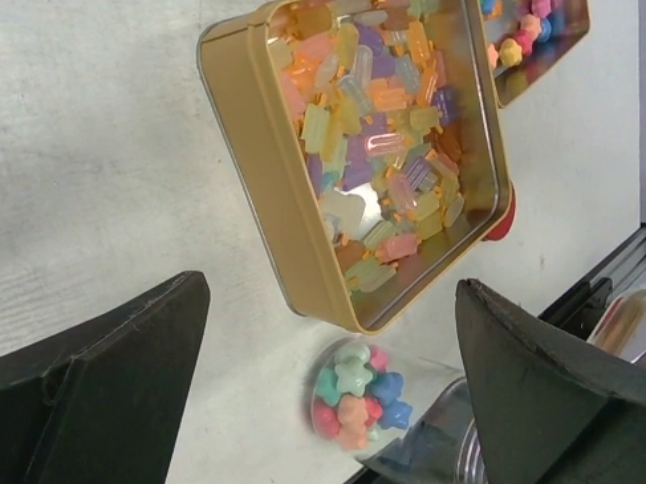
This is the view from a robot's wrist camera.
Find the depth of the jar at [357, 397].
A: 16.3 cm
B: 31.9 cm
B
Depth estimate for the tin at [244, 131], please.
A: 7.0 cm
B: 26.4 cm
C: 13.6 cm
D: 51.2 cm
B
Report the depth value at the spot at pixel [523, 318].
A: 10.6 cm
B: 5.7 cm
A
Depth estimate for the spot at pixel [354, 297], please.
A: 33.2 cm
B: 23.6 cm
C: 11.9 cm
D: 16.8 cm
A
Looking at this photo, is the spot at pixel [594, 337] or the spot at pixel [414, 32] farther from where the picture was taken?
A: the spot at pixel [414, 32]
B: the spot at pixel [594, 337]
A
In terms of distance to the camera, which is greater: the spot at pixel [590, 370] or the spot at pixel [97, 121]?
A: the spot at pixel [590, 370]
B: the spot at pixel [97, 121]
B
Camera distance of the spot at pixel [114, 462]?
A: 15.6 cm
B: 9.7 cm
B
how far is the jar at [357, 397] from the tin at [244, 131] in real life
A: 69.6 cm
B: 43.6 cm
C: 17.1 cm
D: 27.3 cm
C
